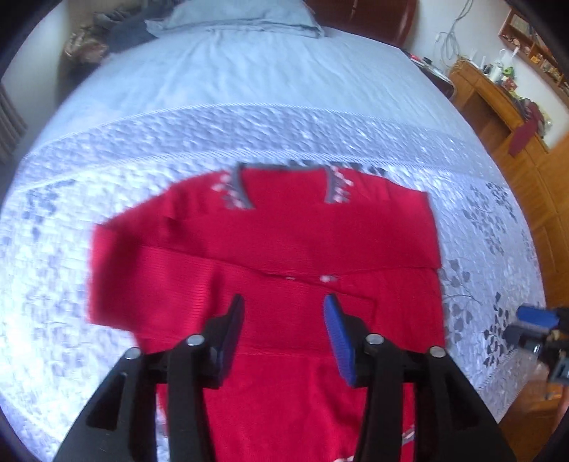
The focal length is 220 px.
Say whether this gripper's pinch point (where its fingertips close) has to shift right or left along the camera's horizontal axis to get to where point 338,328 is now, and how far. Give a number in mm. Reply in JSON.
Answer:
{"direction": "right", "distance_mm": 25}

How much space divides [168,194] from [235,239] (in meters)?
0.125

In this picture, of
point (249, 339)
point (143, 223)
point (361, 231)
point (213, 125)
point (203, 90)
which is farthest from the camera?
point (203, 90)

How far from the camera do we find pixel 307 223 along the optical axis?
30.2 cm

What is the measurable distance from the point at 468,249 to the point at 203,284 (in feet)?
1.522

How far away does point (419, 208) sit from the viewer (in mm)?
339

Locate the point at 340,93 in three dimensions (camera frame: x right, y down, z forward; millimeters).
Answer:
(151, -398, 472)

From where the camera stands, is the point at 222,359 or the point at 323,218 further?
the point at 323,218

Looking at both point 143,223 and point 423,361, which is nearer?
point 423,361

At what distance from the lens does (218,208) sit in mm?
292

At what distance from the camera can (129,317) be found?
7.86 inches

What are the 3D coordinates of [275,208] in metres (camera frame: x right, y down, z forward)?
(-0.012, -0.047, 0.308)

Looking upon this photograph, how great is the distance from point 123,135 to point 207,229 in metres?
0.306

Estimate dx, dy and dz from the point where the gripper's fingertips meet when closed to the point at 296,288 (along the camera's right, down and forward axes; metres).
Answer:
(0.015, 0.021, 0.129)

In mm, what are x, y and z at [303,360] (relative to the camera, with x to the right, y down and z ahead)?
(22, 135, 222)

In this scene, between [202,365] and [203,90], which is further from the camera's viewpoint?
[203,90]

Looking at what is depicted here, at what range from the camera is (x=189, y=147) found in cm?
32.9

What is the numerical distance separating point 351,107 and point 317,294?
0.456m

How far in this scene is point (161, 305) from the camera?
0.726ft

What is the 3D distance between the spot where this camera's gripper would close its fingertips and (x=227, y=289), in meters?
0.134

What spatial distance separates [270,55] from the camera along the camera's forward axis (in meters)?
0.516

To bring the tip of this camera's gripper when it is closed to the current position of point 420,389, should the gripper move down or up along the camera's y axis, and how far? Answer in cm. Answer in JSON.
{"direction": "down", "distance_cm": 2.1}

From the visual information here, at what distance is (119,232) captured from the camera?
0.228 meters

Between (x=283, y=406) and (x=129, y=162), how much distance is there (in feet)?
1.420

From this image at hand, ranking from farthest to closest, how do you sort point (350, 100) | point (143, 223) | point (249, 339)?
point (350, 100) → point (143, 223) → point (249, 339)

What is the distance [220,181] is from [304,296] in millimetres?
201

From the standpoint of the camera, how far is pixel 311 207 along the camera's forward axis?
31.8 centimetres
